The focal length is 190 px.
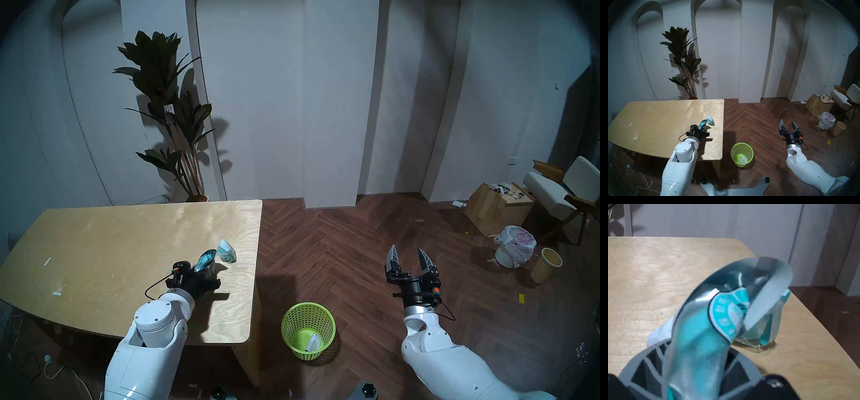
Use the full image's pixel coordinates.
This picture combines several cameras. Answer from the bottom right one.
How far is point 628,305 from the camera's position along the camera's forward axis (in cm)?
19.0

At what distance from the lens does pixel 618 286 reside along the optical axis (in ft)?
0.708

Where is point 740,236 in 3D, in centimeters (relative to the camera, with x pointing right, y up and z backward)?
(6.1, 49.1, -144.3)

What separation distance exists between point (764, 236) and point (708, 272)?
1325 mm

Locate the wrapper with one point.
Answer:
(702, 339)

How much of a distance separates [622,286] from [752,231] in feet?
4.473

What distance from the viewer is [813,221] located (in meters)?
1.733

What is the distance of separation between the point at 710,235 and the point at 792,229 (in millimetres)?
652

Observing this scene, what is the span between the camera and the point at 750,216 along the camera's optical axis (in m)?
1.386

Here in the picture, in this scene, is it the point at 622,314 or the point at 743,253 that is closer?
the point at 622,314

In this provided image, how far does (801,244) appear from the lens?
1.825 m

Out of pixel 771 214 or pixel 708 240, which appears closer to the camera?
pixel 708 240

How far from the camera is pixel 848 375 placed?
0.521ft

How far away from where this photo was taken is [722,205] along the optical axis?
4.753 feet

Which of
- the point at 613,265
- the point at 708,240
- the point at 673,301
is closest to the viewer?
the point at 673,301

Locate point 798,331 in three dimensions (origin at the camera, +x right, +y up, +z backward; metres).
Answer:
(0.064, -0.029, -0.199)

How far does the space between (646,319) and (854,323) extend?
181.1 centimetres

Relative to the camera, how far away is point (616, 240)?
0.362 meters
